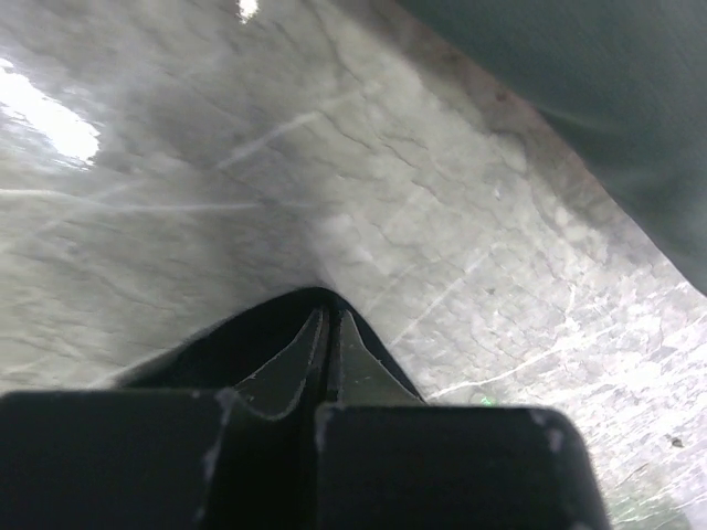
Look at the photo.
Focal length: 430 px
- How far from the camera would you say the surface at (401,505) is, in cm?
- 2.9 centimetres
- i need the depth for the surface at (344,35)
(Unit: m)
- 0.108 metres
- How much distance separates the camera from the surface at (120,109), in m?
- 0.101 metres
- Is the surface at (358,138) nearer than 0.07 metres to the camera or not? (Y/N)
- N
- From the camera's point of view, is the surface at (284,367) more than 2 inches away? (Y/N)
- Y
